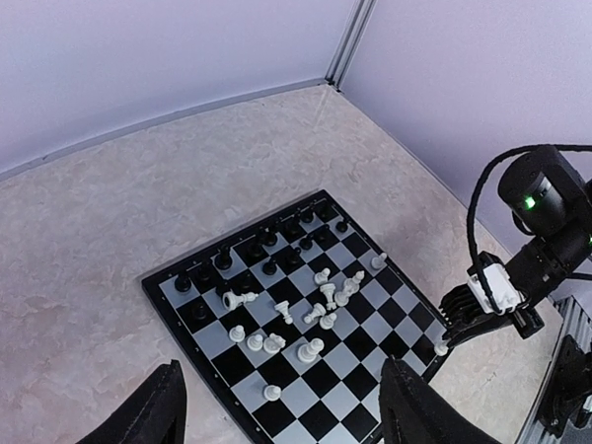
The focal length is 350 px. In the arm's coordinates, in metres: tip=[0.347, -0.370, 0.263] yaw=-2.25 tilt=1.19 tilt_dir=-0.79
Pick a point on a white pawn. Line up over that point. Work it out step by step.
White pawn: pixel (321, 278)
Where the gripper would land: (212, 434)
Gap right in the image ≈ 0.109 m
Gap up in the image ≈ 0.173 m
Image right, in the arm's axes = (cos(yaw), sin(yaw)) = (cos(-2.25), sin(-2.25)) = (-0.628, -0.778)
Image up, in the arm's axes = (-sin(yaw), cos(yaw)) = (0.778, -0.628)
Move = gap right × image right + gap up × image up = 0.109 × (-0.628, -0.778) + 0.173 × (0.778, -0.628) = (0.066, -0.193) m
Goal = tip + move = (0.347, -0.370) + (0.066, -0.193) = (0.413, -0.563) m
Distance to move = √(0.066² + (-0.193)²) = 0.204 m
Already lined up (within 0.02 m)? 0.204 ≥ 0.02, so no
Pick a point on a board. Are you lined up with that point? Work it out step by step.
Board: pixel (328, 405)
Where the gripper would land: (212, 434)
Gap right in the image ≈ 0.111 m
Gap up in the image ≈ 0.032 m
Image right, in the arm's axes = (cos(yaw), sin(yaw)) = (cos(-2.25), sin(-2.25)) = (-0.628, -0.778)
Image up, in the arm's axes = (-sin(yaw), cos(yaw)) = (0.778, -0.628)
Move = gap right × image right + gap up × image up = 0.111 × (-0.628, -0.778) + 0.032 × (0.778, -0.628) = (-0.045, -0.106) m
Goal = tip + move = (0.347, -0.370) + (-0.045, -0.106) = (0.302, -0.476) m
Distance to move = √((-0.045)² + (-0.106)²) = 0.115 m
Lined up (within 0.02 m)? 0.115 ≥ 0.02, so no
